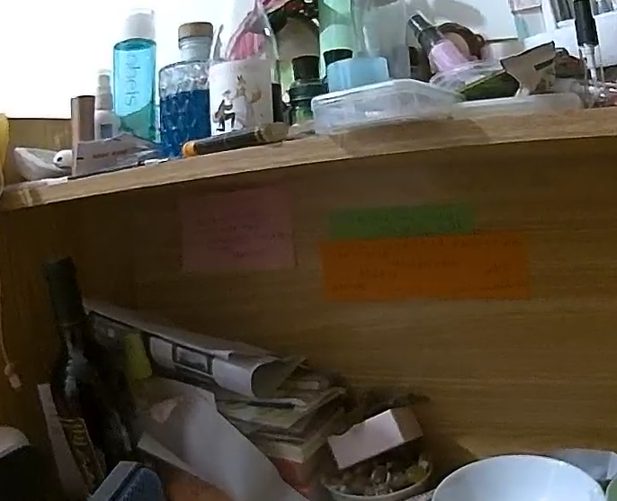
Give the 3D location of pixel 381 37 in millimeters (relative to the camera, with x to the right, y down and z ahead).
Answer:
(52, -167, 408)

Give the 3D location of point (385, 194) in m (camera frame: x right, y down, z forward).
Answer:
(0.073, -0.054, 0.534)

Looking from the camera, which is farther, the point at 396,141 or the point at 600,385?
the point at 600,385

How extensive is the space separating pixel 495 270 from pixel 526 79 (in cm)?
26.8

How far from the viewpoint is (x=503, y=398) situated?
0.505 m

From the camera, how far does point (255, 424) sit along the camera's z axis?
0.485 meters

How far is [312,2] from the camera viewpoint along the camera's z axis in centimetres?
47.1

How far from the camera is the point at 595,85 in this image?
25.9 centimetres

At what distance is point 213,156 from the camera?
35.2 centimetres

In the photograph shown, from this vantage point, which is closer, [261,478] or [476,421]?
[261,478]

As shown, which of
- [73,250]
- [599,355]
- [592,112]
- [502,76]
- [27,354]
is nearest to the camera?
[592,112]

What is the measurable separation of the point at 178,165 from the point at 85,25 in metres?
0.482

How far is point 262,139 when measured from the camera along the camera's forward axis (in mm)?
333

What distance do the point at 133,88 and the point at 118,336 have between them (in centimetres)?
24.0

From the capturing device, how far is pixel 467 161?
49.2cm

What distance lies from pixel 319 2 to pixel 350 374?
372 millimetres

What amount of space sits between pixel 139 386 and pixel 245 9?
34.1 cm

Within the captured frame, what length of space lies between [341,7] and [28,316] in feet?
1.372

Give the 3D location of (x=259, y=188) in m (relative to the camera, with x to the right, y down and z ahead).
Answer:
(-0.053, -0.067, 0.594)

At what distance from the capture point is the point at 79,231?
59.9 centimetres

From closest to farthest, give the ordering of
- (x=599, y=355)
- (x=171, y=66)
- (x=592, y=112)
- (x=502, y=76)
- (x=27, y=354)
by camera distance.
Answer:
(x=592, y=112) < (x=502, y=76) < (x=171, y=66) < (x=599, y=355) < (x=27, y=354)

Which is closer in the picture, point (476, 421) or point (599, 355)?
point (599, 355)

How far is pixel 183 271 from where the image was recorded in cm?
65.6
